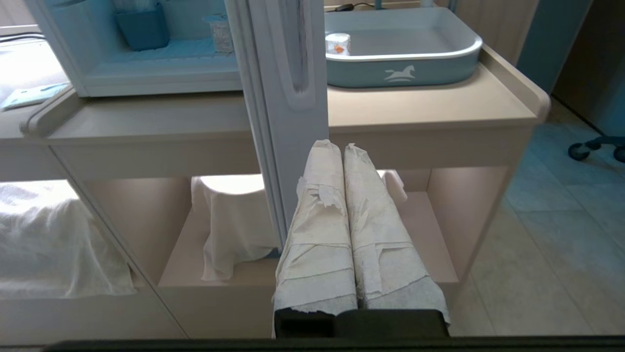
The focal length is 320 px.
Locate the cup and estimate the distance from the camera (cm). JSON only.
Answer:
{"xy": [338, 44], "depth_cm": 62.6}

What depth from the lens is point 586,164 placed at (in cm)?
166.5

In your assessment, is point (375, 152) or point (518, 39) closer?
point (375, 152)

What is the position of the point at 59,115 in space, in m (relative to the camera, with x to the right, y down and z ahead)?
(-0.456, -0.112, 0.571)

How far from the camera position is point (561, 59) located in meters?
1.765

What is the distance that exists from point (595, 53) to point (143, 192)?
2433mm

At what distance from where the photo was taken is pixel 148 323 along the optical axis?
100.2 centimetres

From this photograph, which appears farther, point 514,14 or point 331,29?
point 514,14

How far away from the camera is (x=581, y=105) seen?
1974mm

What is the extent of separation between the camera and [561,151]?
5.700 ft

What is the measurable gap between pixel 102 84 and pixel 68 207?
1.370ft

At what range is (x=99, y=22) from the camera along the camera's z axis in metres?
0.618

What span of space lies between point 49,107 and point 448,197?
36.16 inches

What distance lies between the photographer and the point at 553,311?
3.783ft

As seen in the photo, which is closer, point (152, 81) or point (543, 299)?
point (152, 81)

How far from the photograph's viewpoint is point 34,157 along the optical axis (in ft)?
1.873

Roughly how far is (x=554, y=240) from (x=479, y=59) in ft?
3.665

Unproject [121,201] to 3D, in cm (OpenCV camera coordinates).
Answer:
(-44.1, 5.5, 73.2)
